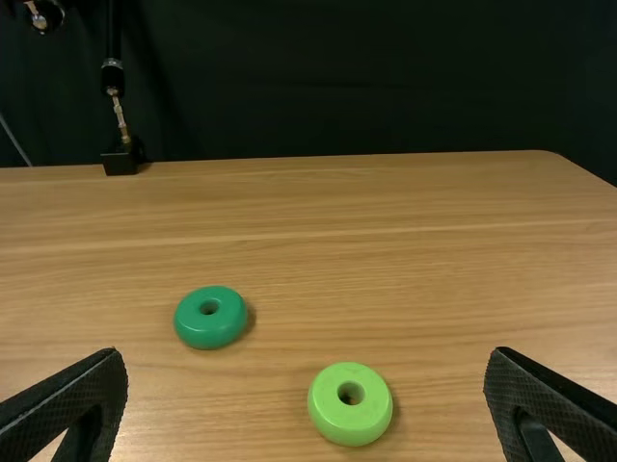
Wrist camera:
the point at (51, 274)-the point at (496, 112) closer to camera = point at (51, 274)
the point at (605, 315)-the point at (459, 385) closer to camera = point at (459, 385)
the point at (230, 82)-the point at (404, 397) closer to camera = point at (404, 397)
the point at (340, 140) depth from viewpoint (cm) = 69.0
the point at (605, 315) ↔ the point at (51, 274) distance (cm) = 51.1
